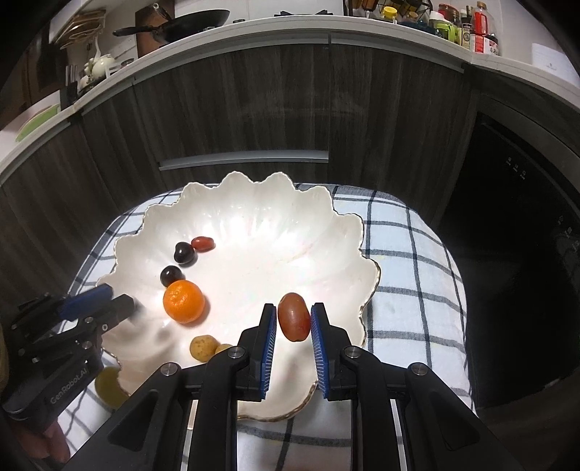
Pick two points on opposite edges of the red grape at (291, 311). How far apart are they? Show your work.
Actual size ≈ 2.8 cm
Edges: (285, 294), (302, 341)
Apparent size = sqrt((302 - 285)^2 + (341 - 294)^2) = 50 px
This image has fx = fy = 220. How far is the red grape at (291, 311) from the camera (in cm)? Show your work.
Depth = focal length * actual size / apparent size = 220 * 2.8 / 50 = 12.3 cm
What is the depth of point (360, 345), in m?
0.129
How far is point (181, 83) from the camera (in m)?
0.432
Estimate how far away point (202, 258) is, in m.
0.269
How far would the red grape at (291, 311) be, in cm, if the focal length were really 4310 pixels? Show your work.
Depth = focal length * actual size / apparent size = 4310 * 2.8 / 50 = 241.4 cm
